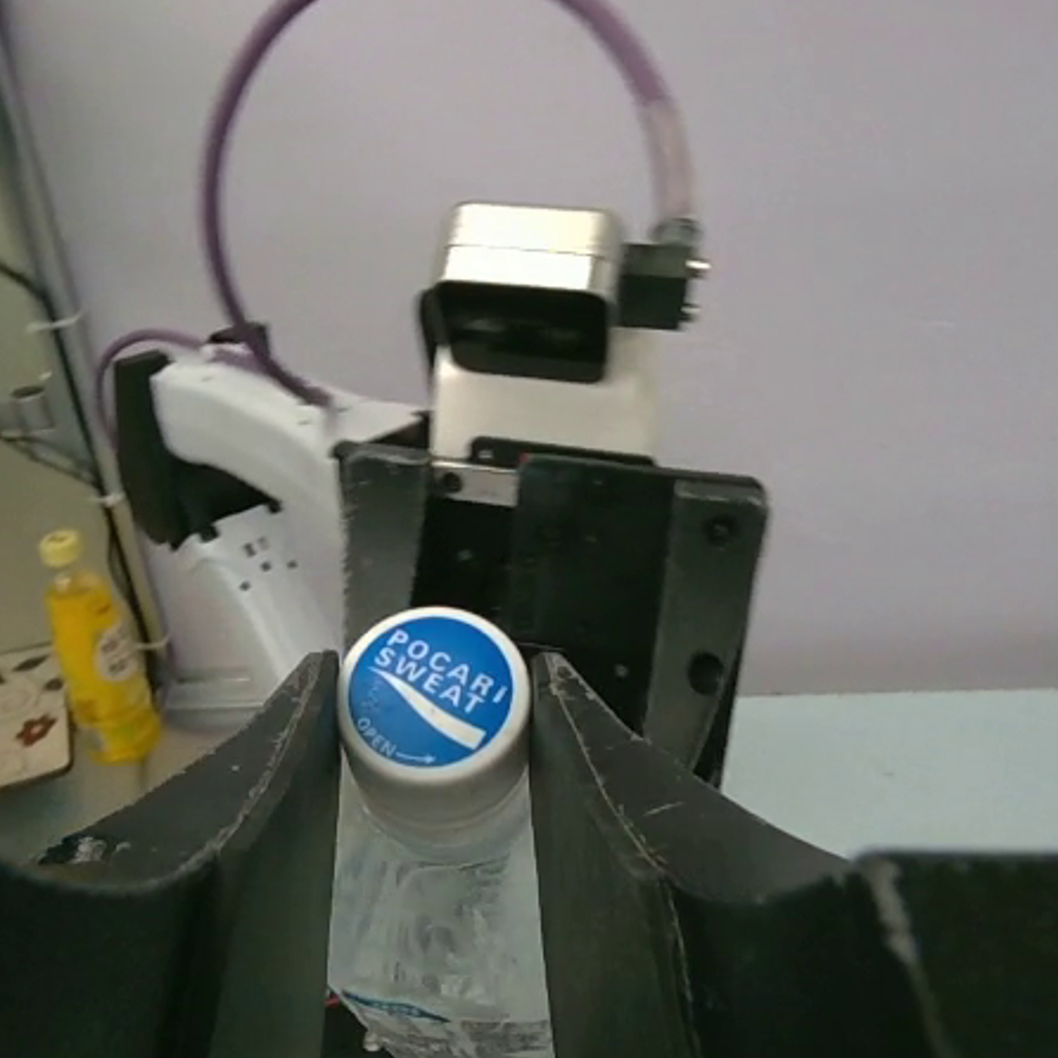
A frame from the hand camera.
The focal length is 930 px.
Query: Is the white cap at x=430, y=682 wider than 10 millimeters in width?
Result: yes
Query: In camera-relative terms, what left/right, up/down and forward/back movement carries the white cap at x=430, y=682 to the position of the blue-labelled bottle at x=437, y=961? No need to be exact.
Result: right: 1 millimeter / down: 53 millimeters / forward: 29 millimeters
